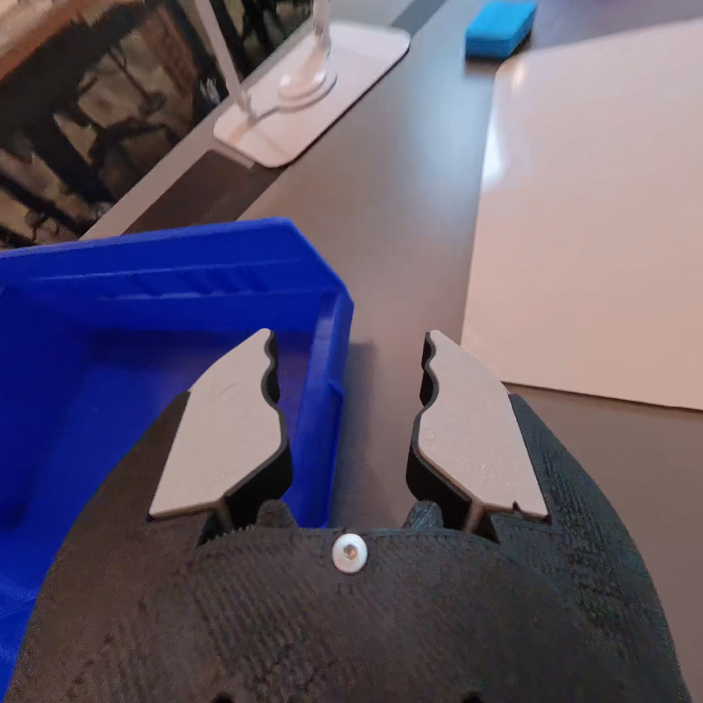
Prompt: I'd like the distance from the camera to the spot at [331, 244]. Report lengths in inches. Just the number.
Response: 10.5

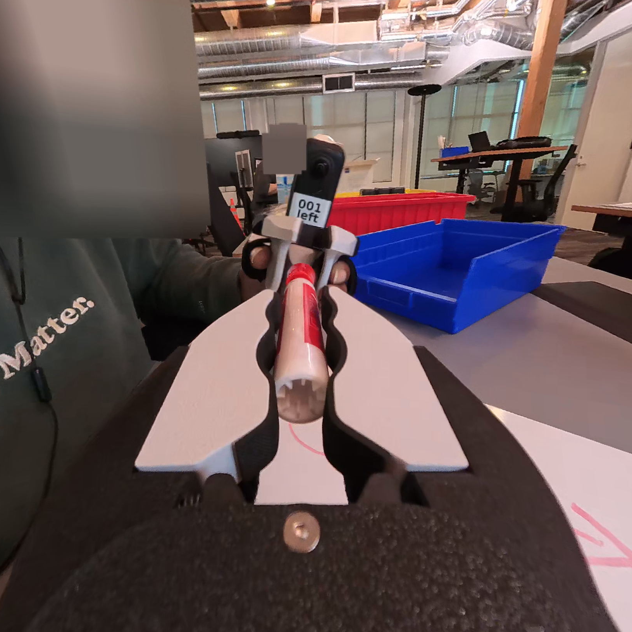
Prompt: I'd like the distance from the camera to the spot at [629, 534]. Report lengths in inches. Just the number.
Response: 7.3

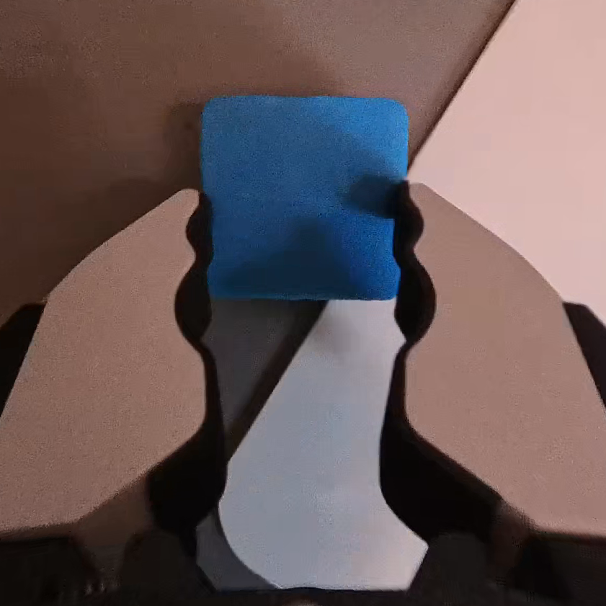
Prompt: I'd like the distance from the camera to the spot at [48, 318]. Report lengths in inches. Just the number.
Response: 3.6

